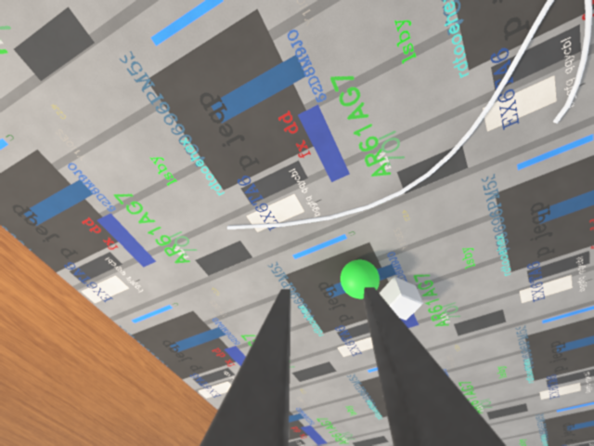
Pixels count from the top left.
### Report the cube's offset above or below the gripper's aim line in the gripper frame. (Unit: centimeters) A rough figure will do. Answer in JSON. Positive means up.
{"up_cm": -13}

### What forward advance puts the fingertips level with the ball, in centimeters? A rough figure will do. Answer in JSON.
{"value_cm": 14}

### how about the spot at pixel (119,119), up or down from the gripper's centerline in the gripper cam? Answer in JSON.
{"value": "up"}

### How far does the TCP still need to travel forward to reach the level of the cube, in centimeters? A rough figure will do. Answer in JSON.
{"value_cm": 14}

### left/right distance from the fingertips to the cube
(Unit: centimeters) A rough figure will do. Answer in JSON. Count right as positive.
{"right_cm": 10}

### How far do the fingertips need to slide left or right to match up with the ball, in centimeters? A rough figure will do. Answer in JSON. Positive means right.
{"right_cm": 5}

